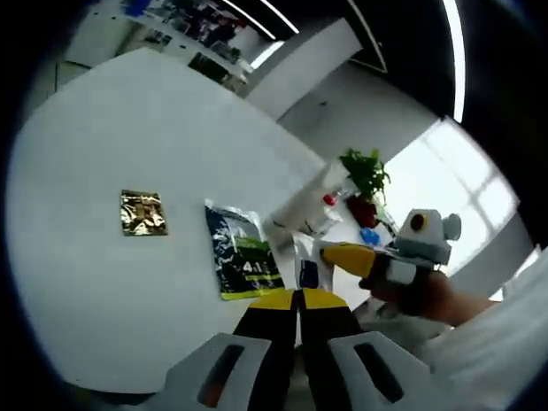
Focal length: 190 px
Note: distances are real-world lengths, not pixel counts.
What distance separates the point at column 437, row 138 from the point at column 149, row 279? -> 2929 millimeters.
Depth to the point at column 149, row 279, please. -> 154 millimeters.
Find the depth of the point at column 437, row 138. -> 1673 millimeters.
